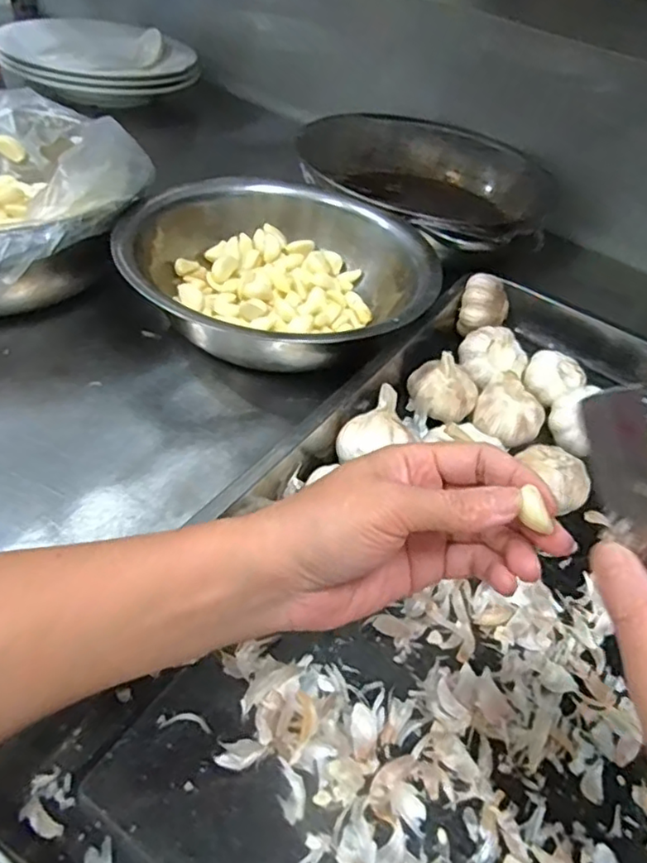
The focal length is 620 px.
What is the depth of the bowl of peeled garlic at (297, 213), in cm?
56.2
